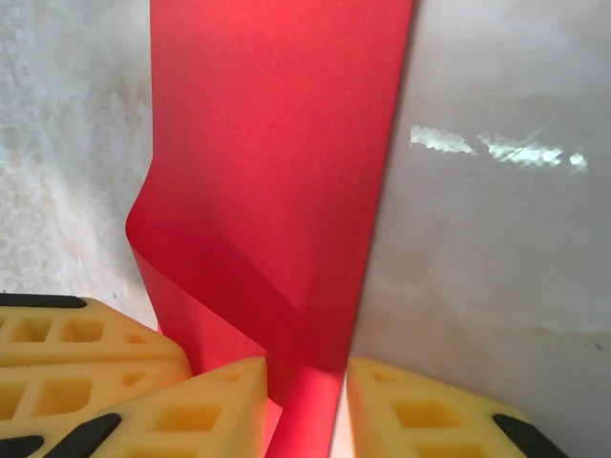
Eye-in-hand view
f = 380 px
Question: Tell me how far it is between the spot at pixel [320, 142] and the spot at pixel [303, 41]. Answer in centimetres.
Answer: 2.3 cm

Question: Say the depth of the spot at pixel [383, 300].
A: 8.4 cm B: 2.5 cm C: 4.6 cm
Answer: A

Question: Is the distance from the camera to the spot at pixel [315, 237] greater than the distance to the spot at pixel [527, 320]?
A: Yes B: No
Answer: A

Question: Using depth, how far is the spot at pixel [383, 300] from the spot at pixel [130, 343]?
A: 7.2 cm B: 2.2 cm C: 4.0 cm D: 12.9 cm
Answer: A

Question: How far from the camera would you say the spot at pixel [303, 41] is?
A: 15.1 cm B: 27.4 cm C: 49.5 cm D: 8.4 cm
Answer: D

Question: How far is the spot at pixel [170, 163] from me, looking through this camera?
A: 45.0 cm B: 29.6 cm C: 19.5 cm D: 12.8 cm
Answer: D

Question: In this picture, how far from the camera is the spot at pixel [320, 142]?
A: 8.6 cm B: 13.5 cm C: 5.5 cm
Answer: A

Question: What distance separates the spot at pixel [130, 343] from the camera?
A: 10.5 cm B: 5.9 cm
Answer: A

